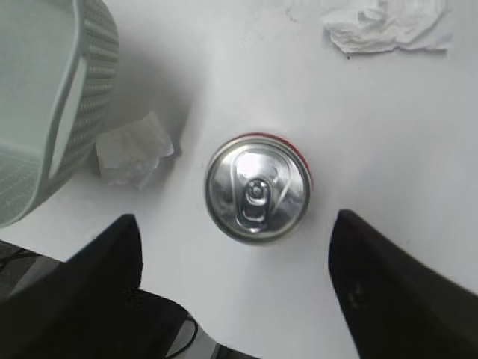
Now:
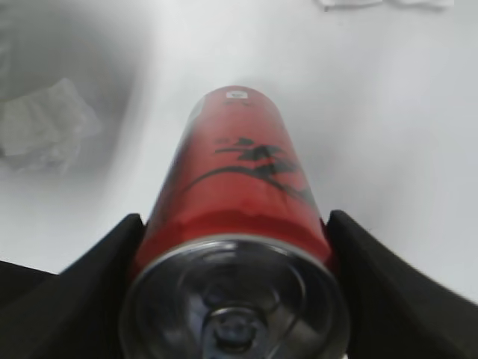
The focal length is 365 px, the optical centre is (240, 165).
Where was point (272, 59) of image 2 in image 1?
[308, 95]
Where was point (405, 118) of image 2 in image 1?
[425, 142]
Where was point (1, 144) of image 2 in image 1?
[101, 160]
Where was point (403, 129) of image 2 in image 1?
[425, 152]
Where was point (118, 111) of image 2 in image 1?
[187, 139]
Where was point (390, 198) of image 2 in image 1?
[420, 216]
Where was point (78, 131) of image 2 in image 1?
[157, 151]
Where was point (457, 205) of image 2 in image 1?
out of view
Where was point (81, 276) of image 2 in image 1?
on the gripper
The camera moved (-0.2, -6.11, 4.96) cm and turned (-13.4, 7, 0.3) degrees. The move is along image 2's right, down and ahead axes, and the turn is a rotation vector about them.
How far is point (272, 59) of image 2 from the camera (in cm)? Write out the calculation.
Same point in image 1: (308, 95)
Lens distortion: small
Corrected for the turn = (308, 95) rotated by (13.4, -7, -0.3) degrees = (265, 2)
Parallax in y = 2 - 59 = -57 px
Pixels from centre = 2 - 165 = -163 px
Depth = (focal length * move down - pixels from centre * move ahead) / parallax = (365 * (-6.11) - (-163) * 4.96) / (-57) = (-2230.15 - (-808.48)) / (-57) = -1421.67 / (-57) = 24.9 cm
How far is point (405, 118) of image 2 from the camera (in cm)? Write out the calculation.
Same point in image 1: (425, 142)
Lens distortion: small
Corrected for the turn = (425, 142) rotated by (13.4, -7, -0.3) degrees = (378, 56)
Parallax in y = 56 - 118 = -62 px
Pixels from centre = 56 - 165 = -109 px
Depth = (focal length * move down - pixels from centre * move ahead) / parallax = (365 * (-6.11) - (-109) * 4.96) / (-62) = (-2230.15 - (-540.64)) / (-62) = -1689.51 / (-62) = 27.3 cm
